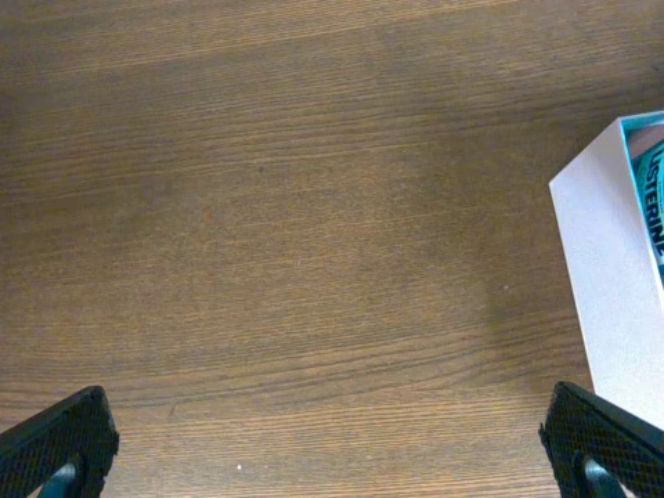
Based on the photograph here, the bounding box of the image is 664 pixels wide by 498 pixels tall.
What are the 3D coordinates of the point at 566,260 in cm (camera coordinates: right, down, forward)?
(15.6, 0.8, 29.6)

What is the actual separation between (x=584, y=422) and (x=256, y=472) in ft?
0.848

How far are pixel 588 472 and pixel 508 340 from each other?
221 mm

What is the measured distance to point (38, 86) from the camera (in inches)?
14.84

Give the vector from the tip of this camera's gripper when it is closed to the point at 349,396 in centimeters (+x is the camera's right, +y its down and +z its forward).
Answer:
(1.2, 6.3, 20.0)

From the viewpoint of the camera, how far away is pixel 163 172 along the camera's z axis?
345mm

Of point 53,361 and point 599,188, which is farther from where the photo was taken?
point 53,361

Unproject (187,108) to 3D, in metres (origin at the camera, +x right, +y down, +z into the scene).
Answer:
(-0.114, -0.111, 0.355)

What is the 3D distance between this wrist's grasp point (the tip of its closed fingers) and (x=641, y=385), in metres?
0.200

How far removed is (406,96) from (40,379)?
338 mm

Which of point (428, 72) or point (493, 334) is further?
point (428, 72)

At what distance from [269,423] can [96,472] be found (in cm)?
22.1

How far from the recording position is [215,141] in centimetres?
34.5

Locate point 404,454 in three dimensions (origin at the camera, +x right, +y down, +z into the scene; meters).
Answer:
(0.046, 0.131, 0.285)

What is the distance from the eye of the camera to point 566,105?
320 mm

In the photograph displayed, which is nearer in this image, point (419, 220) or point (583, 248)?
point (583, 248)

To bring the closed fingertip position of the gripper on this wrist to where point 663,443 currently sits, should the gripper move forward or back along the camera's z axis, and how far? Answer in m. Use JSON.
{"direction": "back", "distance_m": 0.028}

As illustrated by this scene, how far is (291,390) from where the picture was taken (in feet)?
0.986

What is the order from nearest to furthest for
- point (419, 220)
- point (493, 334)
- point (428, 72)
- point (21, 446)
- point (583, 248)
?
point (21, 446), point (583, 248), point (493, 334), point (419, 220), point (428, 72)

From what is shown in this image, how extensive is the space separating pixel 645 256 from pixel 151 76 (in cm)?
36.3

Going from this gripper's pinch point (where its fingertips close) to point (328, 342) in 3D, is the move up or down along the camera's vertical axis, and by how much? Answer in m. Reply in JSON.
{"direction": "down", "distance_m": 0.029}

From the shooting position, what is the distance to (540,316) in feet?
0.958

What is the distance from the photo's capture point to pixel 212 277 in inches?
12.73

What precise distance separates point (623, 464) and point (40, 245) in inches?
15.25

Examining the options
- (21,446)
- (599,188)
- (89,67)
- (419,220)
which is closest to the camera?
(21,446)

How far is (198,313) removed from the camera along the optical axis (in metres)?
0.319

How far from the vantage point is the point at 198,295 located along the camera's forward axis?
1.055ft
